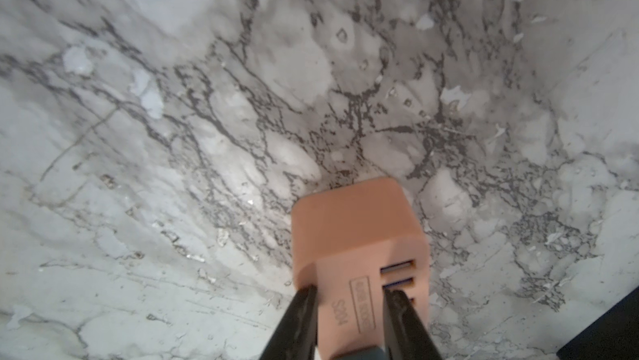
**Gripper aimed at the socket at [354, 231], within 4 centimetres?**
Yes.

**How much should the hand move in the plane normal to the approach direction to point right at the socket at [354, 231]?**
Move the gripper 0.2 centimetres to the right and 2.0 centimetres up.

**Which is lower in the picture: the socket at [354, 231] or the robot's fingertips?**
In the picture, the robot's fingertips appear lower than the socket at [354, 231].

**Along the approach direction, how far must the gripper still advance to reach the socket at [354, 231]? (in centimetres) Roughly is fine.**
Looks like 1 centimetre.

